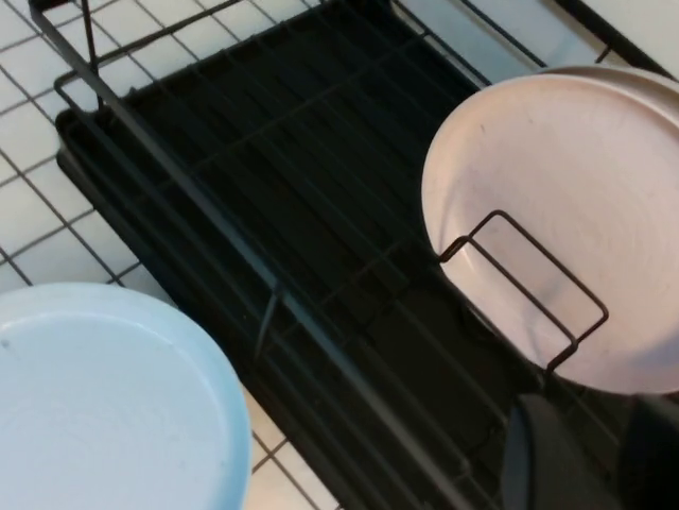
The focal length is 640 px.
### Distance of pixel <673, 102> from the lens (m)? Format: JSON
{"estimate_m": 0.342}

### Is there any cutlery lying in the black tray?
No, there is no cutlery in the black tray.

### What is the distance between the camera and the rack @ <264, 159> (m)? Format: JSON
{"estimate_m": 0.503}

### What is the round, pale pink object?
It looks like a plate.

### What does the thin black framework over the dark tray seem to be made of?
It seems to be made of coated metal wire.

